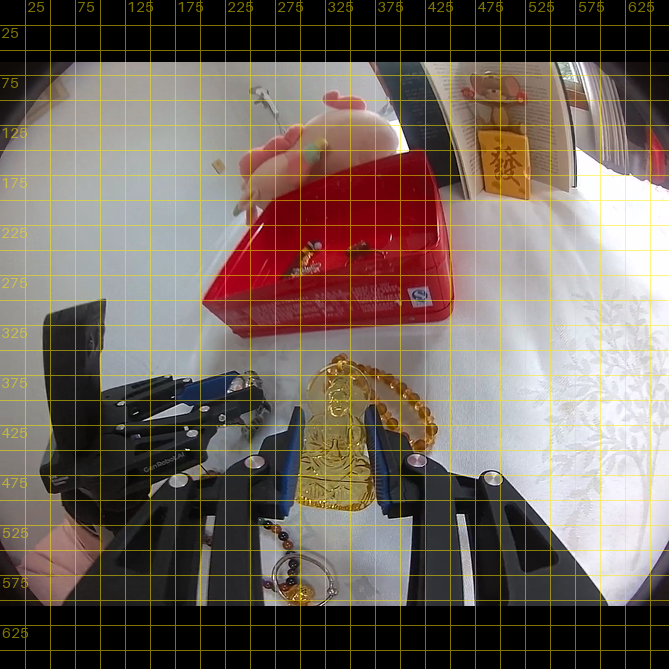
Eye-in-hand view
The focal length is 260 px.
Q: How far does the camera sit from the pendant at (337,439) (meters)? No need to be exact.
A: ~0.12 m
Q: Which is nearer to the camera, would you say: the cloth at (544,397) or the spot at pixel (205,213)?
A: the cloth at (544,397)
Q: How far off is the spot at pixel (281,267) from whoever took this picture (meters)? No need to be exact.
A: ~0.35 m
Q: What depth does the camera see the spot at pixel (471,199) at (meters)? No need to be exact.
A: ~0.25 m
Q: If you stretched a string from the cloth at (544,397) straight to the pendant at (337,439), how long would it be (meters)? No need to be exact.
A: ~0.13 m
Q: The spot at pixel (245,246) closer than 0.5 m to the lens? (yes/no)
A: yes
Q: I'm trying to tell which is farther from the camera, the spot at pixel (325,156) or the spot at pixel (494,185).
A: the spot at pixel (325,156)
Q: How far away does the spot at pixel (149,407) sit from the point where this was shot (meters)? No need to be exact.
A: ~0.16 m
